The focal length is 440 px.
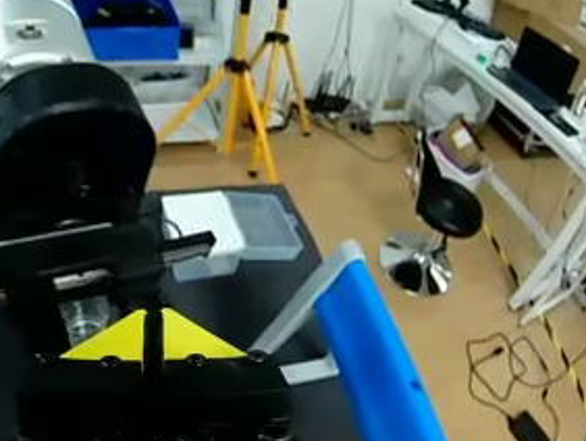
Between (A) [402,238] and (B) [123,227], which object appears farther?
(A) [402,238]

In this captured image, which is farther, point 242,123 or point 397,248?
point 242,123

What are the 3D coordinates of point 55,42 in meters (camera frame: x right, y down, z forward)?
(-0.130, -0.099, 0.204)

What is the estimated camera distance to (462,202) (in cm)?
170.5

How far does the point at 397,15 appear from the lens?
2.252 m

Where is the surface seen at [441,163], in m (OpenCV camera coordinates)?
(0.801, -0.268, 2.229)

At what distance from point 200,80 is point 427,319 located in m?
1.616

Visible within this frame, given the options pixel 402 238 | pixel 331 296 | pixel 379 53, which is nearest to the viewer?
pixel 331 296

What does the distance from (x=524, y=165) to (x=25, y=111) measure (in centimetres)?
331.8

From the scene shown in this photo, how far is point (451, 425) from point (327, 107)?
204.2 cm

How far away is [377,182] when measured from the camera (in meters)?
2.391

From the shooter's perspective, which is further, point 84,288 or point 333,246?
point 333,246

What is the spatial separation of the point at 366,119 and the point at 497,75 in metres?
1.100

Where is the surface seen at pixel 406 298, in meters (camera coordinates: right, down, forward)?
(0.491, 0.331, 1.806)

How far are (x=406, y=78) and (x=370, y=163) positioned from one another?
88.9cm

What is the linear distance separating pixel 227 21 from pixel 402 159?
51.19 inches

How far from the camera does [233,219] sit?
69.0 cm

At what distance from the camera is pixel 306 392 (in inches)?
22.77

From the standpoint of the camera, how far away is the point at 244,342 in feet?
2.009

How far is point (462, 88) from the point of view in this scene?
9.025ft

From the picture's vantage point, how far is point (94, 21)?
163.1 cm

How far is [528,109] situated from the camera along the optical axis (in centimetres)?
163.4

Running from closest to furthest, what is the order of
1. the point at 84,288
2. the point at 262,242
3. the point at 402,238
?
the point at 84,288 < the point at 262,242 < the point at 402,238
